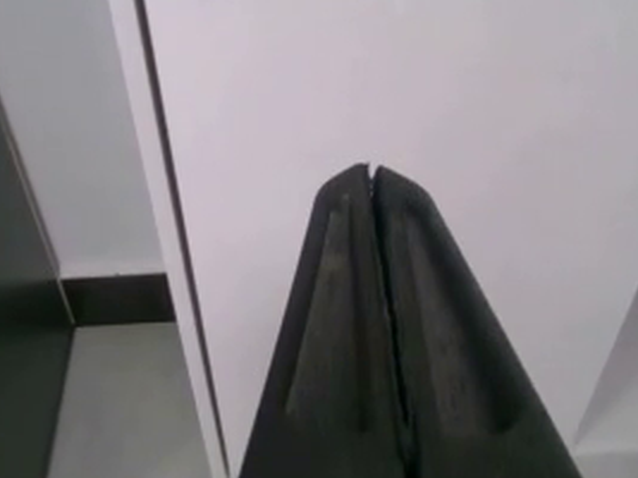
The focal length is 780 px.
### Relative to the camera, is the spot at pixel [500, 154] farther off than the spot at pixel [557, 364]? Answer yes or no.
No.

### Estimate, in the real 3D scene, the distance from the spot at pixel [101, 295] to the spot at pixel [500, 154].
56.1 centimetres.

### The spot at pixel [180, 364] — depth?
80.4 centimetres.

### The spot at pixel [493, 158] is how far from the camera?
35.2 centimetres.

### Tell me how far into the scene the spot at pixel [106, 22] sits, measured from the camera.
59.6 centimetres.

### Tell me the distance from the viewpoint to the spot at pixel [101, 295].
81.1 centimetres.

